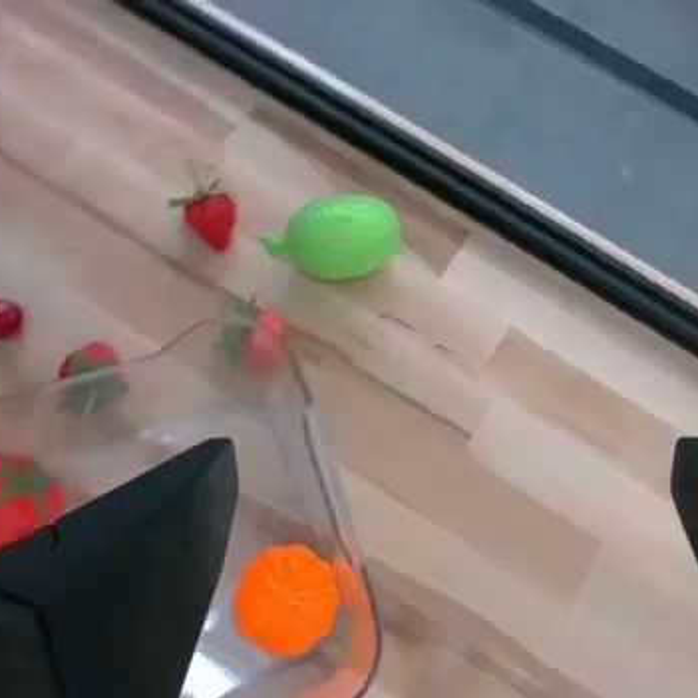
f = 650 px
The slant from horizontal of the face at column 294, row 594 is 10 deg.
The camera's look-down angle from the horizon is 71 deg.
